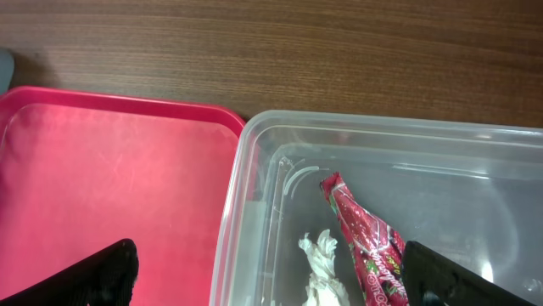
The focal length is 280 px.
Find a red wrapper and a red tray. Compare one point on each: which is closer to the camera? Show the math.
Red wrapper: pixel (376, 242), depth ≈ 21.3 cm
Red tray: pixel (115, 161), depth ≈ 27.5 cm
Compare the depths: 21.3 < 27.5
Answer: red wrapper
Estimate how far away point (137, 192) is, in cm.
26.7
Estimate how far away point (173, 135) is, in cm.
27.0
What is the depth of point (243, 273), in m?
0.159
